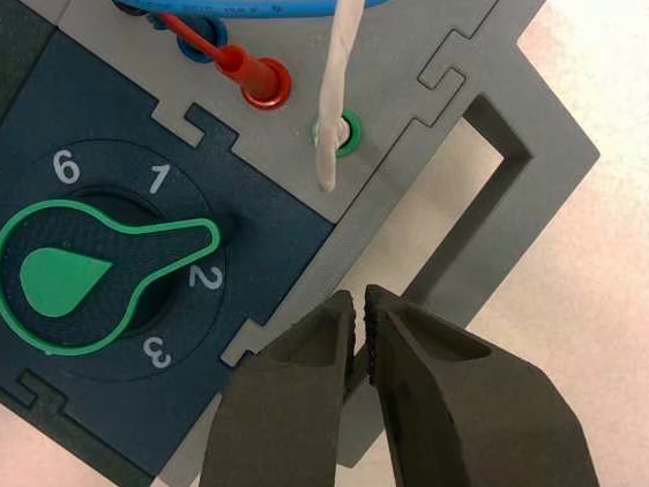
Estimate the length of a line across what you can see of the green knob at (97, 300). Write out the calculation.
Real size ≈ 3.6 cm
Edge pixels: (91, 352), (109, 217)
Size in pixels = √((109 − 91)² + (352 − 217)²) = 136 px
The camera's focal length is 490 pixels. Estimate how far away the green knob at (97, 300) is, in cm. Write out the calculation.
Depth = focal length × real size ÷ size in pixels = 490 × 3.6 ÷ 136 = 13.0 cm
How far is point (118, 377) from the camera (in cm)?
15.0
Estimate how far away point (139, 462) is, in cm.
15.2
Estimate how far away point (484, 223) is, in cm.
13.5
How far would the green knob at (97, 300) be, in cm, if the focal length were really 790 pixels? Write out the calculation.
Depth = focal length × real size ÷ size in pixels = 790 × 3.6 ÷ 136 = 20.9 cm
